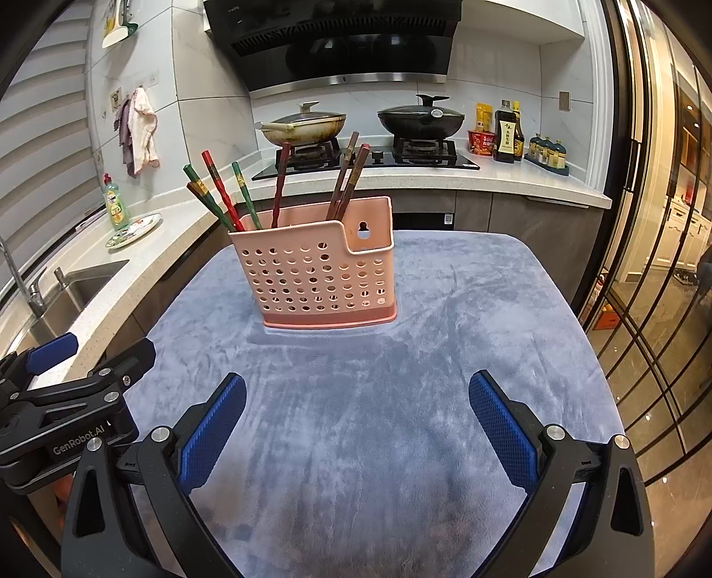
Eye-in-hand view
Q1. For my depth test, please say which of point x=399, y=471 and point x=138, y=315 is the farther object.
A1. Point x=138, y=315.

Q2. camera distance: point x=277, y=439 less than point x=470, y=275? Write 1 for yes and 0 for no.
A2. 1

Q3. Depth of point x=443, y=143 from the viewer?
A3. 891 mm.

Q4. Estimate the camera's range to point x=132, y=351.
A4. 110 mm.

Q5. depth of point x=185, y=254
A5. 553 mm.

